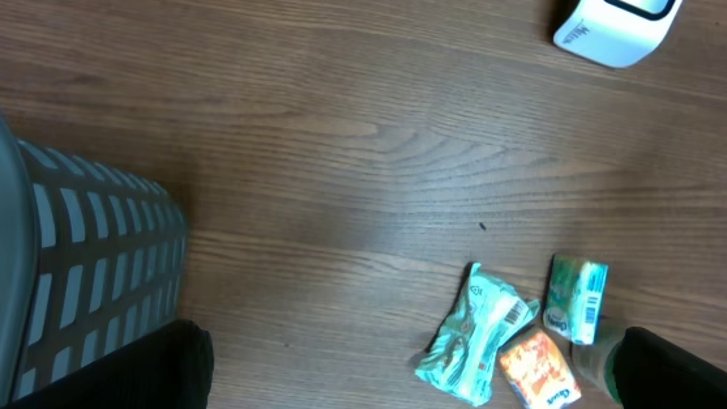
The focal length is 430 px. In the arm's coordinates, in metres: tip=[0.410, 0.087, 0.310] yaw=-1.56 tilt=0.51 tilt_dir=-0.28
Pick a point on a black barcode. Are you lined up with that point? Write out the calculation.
Black barcode: at (518, 307)
Spot straight below the gripper: (356, 240)
Offset right in the picture ≈ 0.153 m
Offset up in the picture ≈ -0.063 m
Picture right, in the arm's axes = (cos(yaw), sin(yaw)) = (cos(-1.56), sin(-1.56)) = (0.011, -1.000)
Picture up, in the arm's axes = (-sin(yaw), cos(yaw)) = (1.000, 0.011)
Move = offset right × picture right + offset up × picture up = 0.153 × (0.011, -1.000) + (-0.063) × (1.000, 0.011) = (-0.061, -0.154) m
Goal = tip + move = (0.410, 0.087) + (-0.061, -0.154) = (0.349, -0.067) m
Distance to move = √((-0.061)² + (-0.154)²) = 0.166 m
Lined up (within 0.02 m)? 0.166 ≥ 0.02, so no
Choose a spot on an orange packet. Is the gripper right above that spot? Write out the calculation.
Orange packet: at (533, 365)
Spot straight below the gripper: (356, 240)
Offset right in the picture ≈ 0.169 m
Offset up in the picture ≈ -0.119 m
Picture right, in the arm's axes = (cos(yaw), sin(yaw)) = (cos(-1.56), sin(-1.56)) = (0.011, -1.000)
Picture up, in the arm's axes = (-sin(yaw), cos(yaw)) = (1.000, 0.011)
Move = offset right × picture right + offset up × picture up = 0.169 × (0.011, -1.000) + (-0.119) × (1.000, 0.011) = (-0.117, -0.170) m
Goal = tip + move = (0.410, 0.087) + (-0.117, -0.170) = (0.293, -0.083) m
Distance to move = √((-0.117)² + (-0.170)²) = 0.206 m
Lined up (within 0.02 m)? 0.206 ≥ 0.02, so no
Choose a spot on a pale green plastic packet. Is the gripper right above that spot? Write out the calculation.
Pale green plastic packet: at (492, 311)
Spot straight below the gripper: (356, 240)
Offset right in the picture ≈ 0.126 m
Offset up in the picture ≈ -0.065 m
Picture right, in the arm's axes = (cos(yaw), sin(yaw)) = (cos(-1.56), sin(-1.56)) = (0.011, -1.000)
Picture up, in the arm's axes = (-sin(yaw), cos(yaw)) = (1.000, 0.011)
Move = offset right × picture right + offset up × picture up = 0.126 × (0.011, -1.000) + (-0.065) × (1.000, 0.011) = (-0.064, -0.127) m
Goal = tip + move = (0.410, 0.087) + (-0.064, -0.127) = (0.346, -0.040) m
Distance to move = √((-0.064)² + (-0.127)²) = 0.142 m
Lined up (within 0.02 m)? 0.142 ≥ 0.02, so no
